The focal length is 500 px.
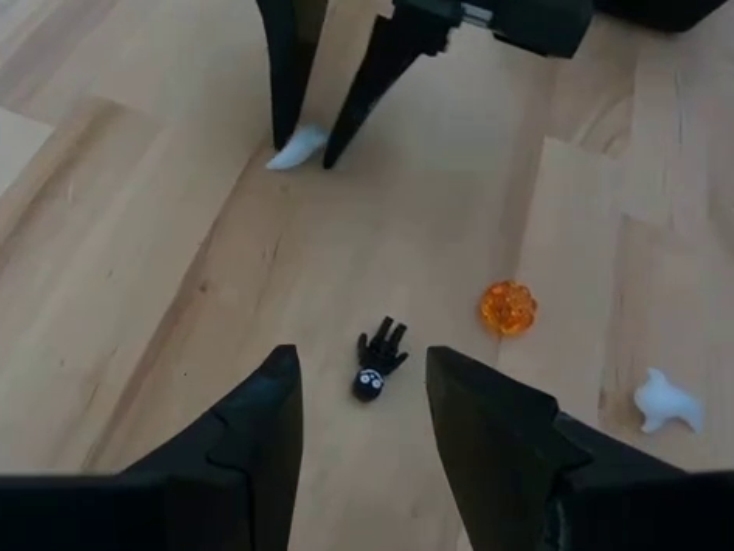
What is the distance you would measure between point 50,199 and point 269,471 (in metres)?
0.21

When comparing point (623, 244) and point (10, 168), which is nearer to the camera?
point (10, 168)

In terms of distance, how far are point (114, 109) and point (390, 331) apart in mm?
177

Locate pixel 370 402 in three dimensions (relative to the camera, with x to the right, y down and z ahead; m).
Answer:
(0.001, 0.052, 0.204)

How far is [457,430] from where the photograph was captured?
0.09 meters

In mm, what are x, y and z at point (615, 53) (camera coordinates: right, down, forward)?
(154, -138, 325)

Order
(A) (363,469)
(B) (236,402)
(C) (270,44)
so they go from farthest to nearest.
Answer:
(C) (270,44)
(A) (363,469)
(B) (236,402)

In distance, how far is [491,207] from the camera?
0.844 feet

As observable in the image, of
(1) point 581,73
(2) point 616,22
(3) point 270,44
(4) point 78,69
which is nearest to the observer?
(3) point 270,44

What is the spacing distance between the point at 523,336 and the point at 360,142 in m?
0.12

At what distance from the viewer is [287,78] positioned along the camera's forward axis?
0.23 metres

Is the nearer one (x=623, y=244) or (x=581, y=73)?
(x=623, y=244)

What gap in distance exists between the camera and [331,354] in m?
0.21

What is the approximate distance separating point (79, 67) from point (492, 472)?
0.28 metres

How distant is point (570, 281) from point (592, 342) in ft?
0.10

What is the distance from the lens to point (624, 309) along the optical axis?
0.803 ft

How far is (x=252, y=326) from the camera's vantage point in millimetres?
209

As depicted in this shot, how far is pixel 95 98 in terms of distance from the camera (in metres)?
0.24

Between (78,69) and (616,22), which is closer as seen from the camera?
(78,69)

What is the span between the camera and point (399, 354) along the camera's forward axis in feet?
0.70

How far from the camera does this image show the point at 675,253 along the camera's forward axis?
264mm

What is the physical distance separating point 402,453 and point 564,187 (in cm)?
16.3

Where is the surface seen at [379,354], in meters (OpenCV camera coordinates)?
(0.005, 0.033, 0.208)
